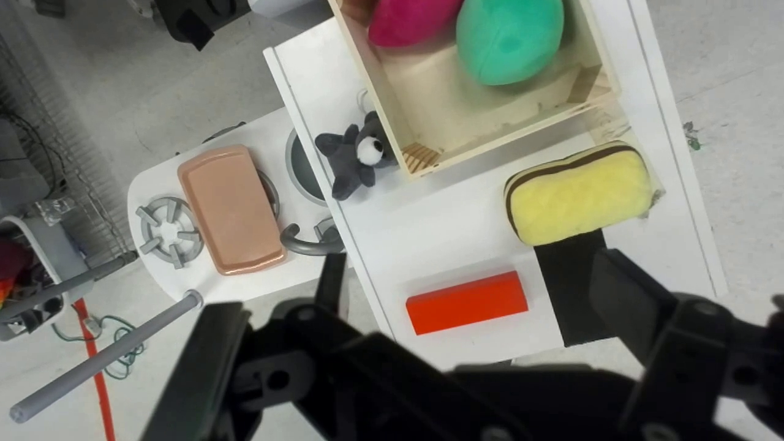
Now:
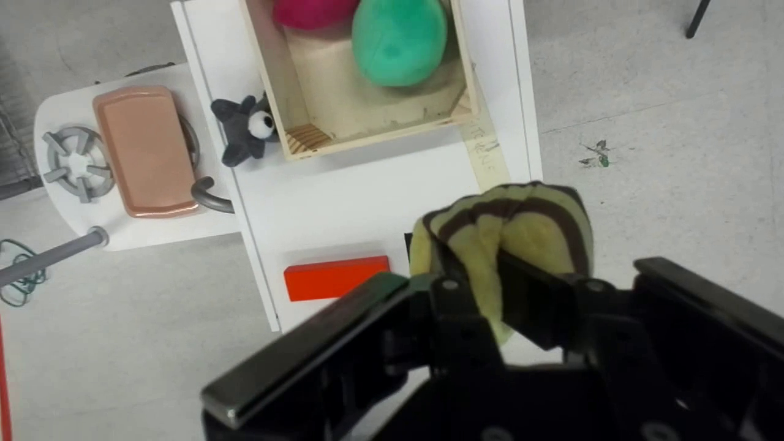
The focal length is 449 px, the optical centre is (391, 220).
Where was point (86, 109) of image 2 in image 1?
[171, 179]
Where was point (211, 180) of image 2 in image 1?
[296, 226]
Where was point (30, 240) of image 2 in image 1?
[128, 313]
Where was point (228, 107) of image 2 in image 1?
[332, 140]
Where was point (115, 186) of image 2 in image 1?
[204, 248]
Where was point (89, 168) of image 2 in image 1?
[180, 234]
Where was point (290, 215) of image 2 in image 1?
[404, 243]
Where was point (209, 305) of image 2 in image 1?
hidden
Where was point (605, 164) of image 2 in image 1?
[696, 147]
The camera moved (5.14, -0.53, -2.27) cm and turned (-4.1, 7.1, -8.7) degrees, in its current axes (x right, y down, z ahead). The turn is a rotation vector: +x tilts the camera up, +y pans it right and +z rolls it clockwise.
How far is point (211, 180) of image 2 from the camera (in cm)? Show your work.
Same point in image 1: (296, 226)
Lens distortion: small
Corrected for the turn = (296, 226) rotated by (4.1, -7.1, 8.7) degrees = (239, 174)
Parallax in x = 239 - 211 = 28 px
Pixels from centre = 239 - 391 = -152 px
Depth = (focal length * move right - pixels from centre * move ahead) / parallax = (449 * 5.14 - (-152) * (-2.27)) / 28 = (2307.86 - 345.04) / 28 = 1962.82 / 28 = 70.1 cm
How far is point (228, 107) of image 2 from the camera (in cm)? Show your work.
Same point in image 1: (332, 140)
Lens distortion: small
Corrected for the turn = (332, 140) rotated by (4.1, -7.1, 8.7) degrees = (289, 91)
Parallax in x = 289 - 228 = 61 px
Pixels from centre = 289 - 391 = -102 px
Depth = (focal length * move right - pixels from centre * move ahead) / parallax = (449 * 5.14 - (-102) * (-2.27)) / 61 = (2307.86 - 231.54) / 61 = 2076.32 / 61 = 34.0 cm
